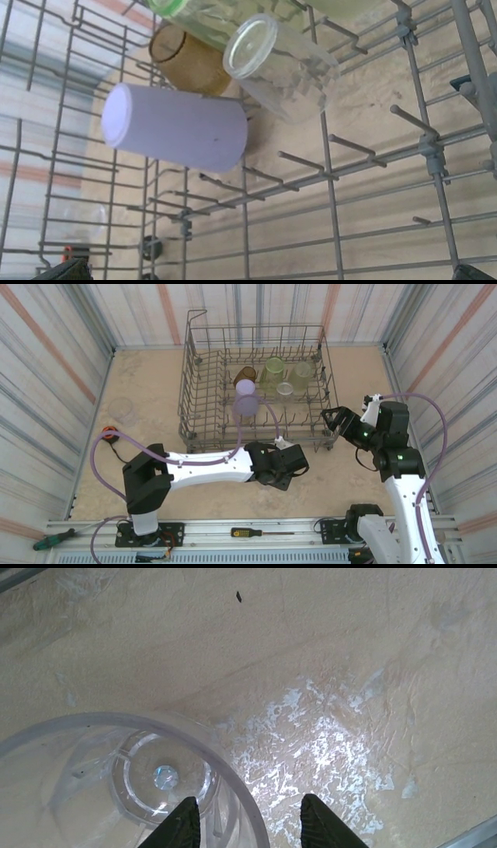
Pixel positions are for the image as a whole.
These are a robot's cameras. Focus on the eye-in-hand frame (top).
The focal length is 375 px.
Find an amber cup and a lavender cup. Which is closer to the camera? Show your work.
Amber cup: pixel (190, 58), depth: about 39.4 cm
Lavender cup: pixel (178, 128), depth: about 35.1 cm
Compare the depths: 35.1 < 39.4
Answer: lavender cup
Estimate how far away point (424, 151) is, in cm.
25.9
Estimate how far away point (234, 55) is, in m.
0.310
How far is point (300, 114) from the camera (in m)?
0.323
